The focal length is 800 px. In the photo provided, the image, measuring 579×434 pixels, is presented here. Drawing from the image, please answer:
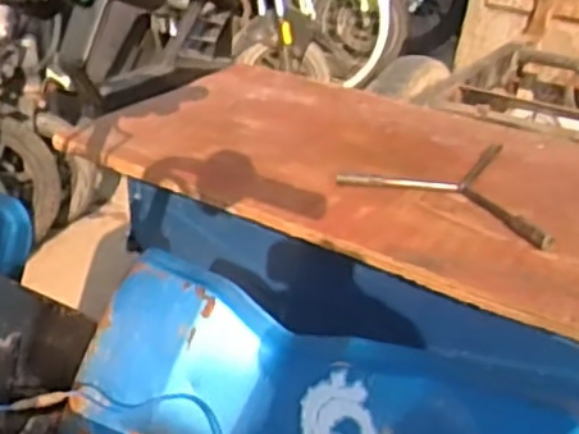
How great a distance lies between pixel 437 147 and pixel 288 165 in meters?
0.192

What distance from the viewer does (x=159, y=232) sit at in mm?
1029

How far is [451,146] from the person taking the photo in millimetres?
969

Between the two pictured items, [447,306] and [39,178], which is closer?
[447,306]

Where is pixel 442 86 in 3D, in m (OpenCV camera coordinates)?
(0.310, -0.264, 1.663)

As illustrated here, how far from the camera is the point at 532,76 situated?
6.486 feet

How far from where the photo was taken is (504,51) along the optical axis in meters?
1.817

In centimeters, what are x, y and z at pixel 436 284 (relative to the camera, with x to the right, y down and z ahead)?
(13.1, 6.2, 72.5)

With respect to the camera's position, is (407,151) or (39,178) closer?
(407,151)

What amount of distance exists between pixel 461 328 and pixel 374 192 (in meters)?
0.165

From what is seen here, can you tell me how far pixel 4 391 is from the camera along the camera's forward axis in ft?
1.433

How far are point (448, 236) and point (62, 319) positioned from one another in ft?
1.409

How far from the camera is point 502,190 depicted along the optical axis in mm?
872

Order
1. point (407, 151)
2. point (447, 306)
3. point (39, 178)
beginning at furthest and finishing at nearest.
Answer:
point (39, 178) → point (407, 151) → point (447, 306)

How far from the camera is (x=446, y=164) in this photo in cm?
93.1

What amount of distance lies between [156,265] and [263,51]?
6.701 ft

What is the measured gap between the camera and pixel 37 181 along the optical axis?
5.943ft

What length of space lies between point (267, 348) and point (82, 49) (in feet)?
2.184

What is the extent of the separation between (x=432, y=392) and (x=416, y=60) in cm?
147.4

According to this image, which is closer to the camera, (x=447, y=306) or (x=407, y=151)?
(x=447, y=306)

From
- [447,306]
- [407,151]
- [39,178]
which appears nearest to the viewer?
[447,306]

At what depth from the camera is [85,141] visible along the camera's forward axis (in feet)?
3.107

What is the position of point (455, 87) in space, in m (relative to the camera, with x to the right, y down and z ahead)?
(0.326, -0.253, 1.612)
